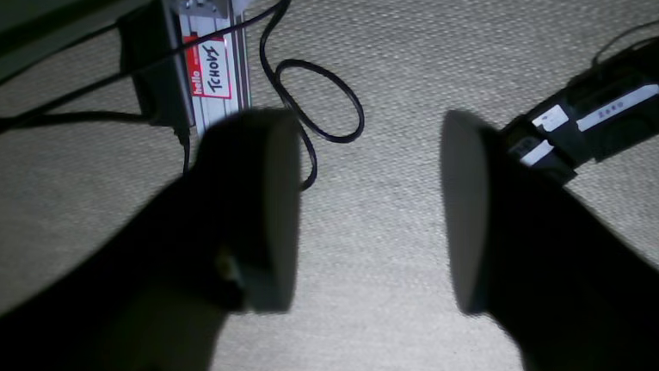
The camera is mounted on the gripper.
sensor-to-point (x=500, y=126) distance ... 0.64 metres
depth order point (x=394, y=355) vs point (x=225, y=67) - farther ... point (x=394, y=355)
point (x=443, y=55) camera distance ... 0.59 metres
point (x=561, y=53) camera depth ... 0.57 metres
point (x=409, y=1) depth value ... 0.56 metres
direct distance point (x=409, y=1)–point (x=561, y=53) ... 0.20 metres
point (x=379, y=97) distance from viewpoint ... 0.64 metres
